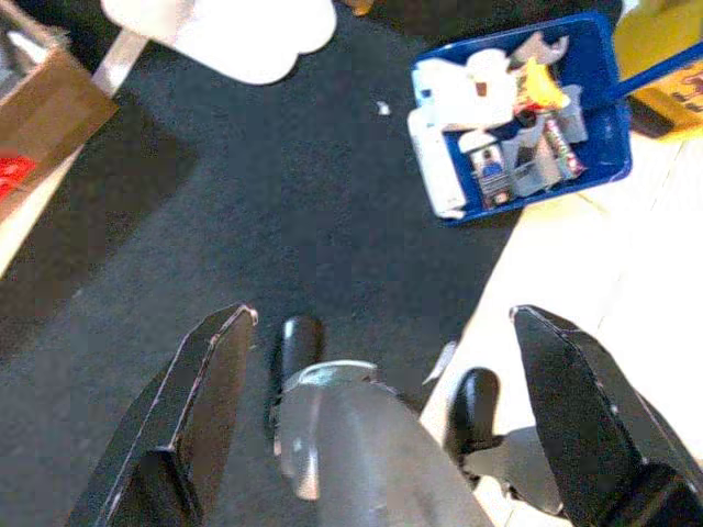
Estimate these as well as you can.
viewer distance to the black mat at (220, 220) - 649 millimeters
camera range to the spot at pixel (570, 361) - 84 millimeters
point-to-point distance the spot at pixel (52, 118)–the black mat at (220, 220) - 232 millimeters
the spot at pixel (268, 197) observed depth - 663 millimeters
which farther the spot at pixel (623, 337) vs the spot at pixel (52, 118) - The spot at pixel (623, 337)
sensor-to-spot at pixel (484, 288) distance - 738 millimeters
